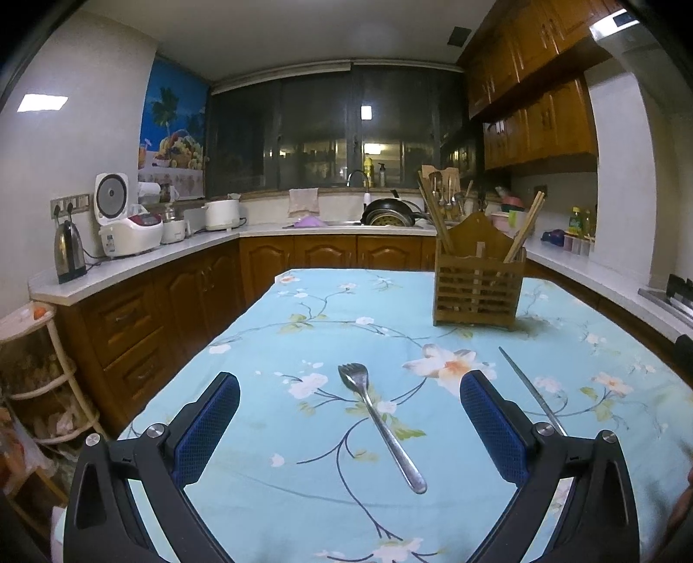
Query: From where the camera is, is the spot at pixel (555, 181) the more distant one compared to the spot at pixel (239, 97)? (yes/no)
Result: no
Query: From the camera's point of view, which is nearer: the spot at pixel (238, 240) or the spot at pixel (486, 411)?
Result: In the depth comparison of the spot at pixel (238, 240) and the spot at pixel (486, 411), the closer one is the spot at pixel (486, 411).
Query: What's the depth to the spot at pixel (483, 143)?
Result: The spot at pixel (483, 143) lies at roughly 6.7 ft from the camera.
Query: Tell me how far into the scene the spot at pixel (153, 388) sits, measured from the camera.
Result: The camera sees the spot at pixel (153, 388) at a depth of 3.0 ft.
Query: Estimate the distance between the camera and the spot at pixel (412, 225).
Result: From the viewpoint of this photo, the spot at pixel (412, 225) is 5.1 ft away.
